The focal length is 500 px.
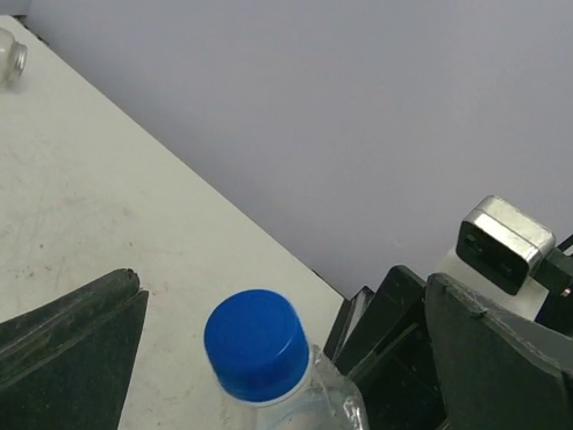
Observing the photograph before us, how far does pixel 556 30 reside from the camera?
65.7 centimetres

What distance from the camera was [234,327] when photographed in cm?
15.0

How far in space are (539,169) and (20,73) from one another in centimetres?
72.7

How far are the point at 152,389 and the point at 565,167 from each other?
63.0 centimetres

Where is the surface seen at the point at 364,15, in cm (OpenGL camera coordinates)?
(11.0, 28.0, -70.7)

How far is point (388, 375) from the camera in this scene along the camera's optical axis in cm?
28.8

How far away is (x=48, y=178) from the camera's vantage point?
2.002 ft

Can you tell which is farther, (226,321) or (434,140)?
(434,140)

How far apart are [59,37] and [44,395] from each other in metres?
0.90

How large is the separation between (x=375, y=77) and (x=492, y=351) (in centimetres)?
68.5

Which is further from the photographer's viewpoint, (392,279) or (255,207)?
(255,207)

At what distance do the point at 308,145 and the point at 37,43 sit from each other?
45.3 cm

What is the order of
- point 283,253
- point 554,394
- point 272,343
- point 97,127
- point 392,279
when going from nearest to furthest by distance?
point 554,394 < point 272,343 < point 392,279 < point 97,127 < point 283,253

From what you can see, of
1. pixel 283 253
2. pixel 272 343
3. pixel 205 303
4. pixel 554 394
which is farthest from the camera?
pixel 283 253

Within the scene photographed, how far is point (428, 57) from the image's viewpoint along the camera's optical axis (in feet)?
2.31

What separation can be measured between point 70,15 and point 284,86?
378 millimetres

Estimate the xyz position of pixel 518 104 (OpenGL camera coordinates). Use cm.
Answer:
(32.8, 15.6, -70.0)

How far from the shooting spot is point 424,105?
0.73m

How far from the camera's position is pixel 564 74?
0.68 meters

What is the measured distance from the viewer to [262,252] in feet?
2.50

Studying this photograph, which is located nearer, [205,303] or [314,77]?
[205,303]

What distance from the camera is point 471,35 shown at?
0.68m

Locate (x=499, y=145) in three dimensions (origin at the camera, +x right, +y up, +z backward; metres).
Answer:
(0.311, 0.101, -0.728)
